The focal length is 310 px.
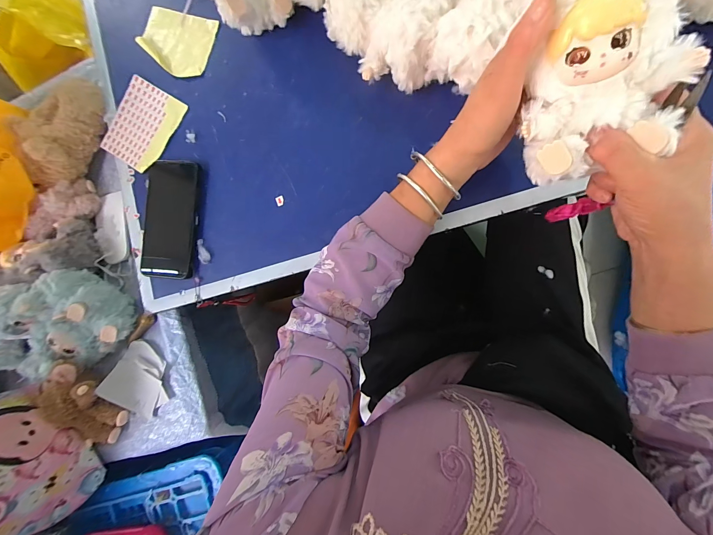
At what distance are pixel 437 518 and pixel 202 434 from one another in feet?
1.251

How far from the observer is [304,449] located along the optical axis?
0.237m

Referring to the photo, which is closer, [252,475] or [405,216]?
[252,475]

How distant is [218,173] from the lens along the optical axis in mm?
438

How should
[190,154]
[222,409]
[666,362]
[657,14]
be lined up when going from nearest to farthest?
[657,14] → [666,362] → [190,154] → [222,409]

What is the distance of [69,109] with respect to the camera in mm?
448

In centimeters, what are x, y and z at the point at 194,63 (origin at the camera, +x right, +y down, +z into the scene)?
(-23.8, -29.8, 44.7)

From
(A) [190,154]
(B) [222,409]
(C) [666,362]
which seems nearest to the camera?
(C) [666,362]

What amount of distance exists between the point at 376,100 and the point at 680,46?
10.68 inches

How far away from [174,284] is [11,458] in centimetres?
28.1

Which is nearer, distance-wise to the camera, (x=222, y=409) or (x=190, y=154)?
(x=190, y=154)

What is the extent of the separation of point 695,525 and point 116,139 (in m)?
0.763

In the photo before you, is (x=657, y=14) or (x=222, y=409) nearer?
(x=657, y=14)

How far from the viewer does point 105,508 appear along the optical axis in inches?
18.25

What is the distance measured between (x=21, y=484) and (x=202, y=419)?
0.208m

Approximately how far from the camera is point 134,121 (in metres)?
0.457

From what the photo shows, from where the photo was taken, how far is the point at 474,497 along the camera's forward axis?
8.62 inches

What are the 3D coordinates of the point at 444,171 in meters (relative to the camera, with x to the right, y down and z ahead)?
(0.083, -0.090, 0.288)

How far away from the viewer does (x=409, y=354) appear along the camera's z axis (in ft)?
1.580

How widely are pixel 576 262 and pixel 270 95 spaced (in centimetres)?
50.8

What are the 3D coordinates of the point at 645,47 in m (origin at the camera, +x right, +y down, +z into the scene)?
(0.196, -0.149, 0.207)

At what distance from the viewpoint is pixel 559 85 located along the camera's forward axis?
230 millimetres

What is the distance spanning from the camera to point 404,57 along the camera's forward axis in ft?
1.089
